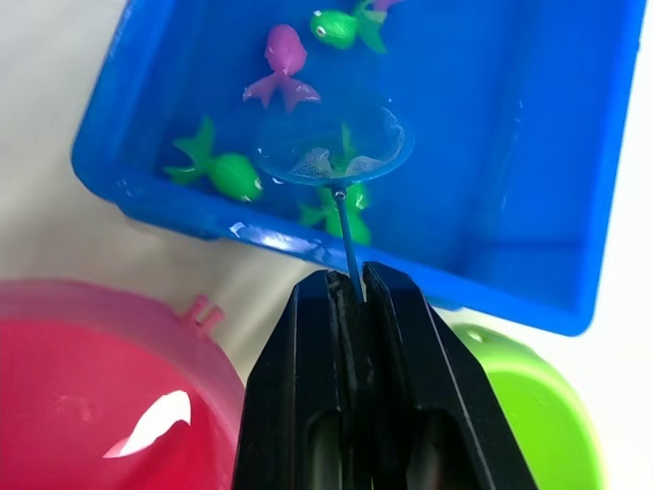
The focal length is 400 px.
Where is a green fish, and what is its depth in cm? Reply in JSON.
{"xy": [232, 174], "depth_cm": 16.9}
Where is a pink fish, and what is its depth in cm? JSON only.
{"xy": [284, 50], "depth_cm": 18.0}
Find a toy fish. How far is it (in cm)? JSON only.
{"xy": [337, 28], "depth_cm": 19.2}
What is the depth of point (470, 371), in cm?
6.1
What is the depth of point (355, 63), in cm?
20.6
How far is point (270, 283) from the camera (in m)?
0.196
